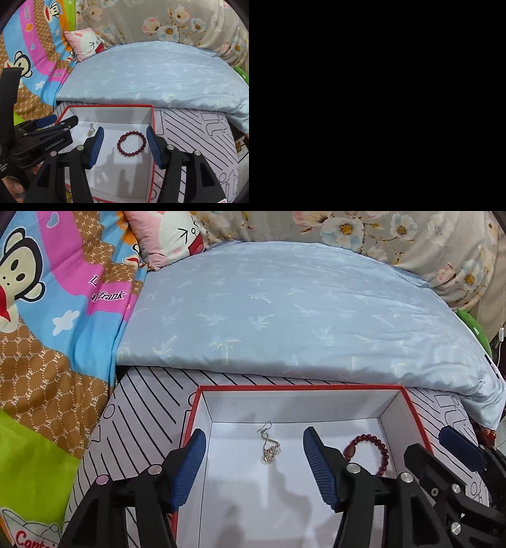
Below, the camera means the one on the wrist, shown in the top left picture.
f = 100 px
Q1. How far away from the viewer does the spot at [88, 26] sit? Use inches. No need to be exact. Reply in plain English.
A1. Seen from the camera, the spot at [88, 26] lies at a depth of 29 inches.

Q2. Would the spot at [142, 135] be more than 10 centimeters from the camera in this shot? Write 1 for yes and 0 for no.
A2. 1

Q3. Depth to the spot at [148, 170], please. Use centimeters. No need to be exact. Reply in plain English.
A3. Seen from the camera, the spot at [148, 170] lies at a depth of 15 centimeters.

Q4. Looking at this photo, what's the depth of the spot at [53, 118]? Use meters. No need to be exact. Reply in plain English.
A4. The camera is separated from the spot at [53, 118] by 0.17 meters.

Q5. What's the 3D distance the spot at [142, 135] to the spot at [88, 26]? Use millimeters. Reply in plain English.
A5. The vector from the spot at [142, 135] to the spot at [88, 26] has a length of 1141 millimeters.

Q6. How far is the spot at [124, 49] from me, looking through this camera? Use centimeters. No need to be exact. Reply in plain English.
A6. The distance from the camera to the spot at [124, 49] is 73 centimeters.

